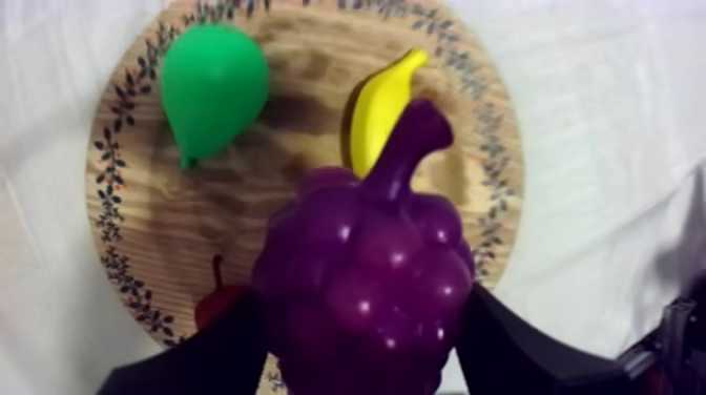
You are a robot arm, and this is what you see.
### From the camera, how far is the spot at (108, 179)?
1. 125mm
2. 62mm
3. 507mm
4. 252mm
4.

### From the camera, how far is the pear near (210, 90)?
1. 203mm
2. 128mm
1.

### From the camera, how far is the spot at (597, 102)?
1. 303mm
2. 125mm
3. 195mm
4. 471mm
1.

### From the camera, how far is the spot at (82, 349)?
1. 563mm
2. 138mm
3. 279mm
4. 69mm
3.

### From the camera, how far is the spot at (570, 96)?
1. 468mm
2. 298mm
2.

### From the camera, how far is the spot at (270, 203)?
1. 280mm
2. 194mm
1.

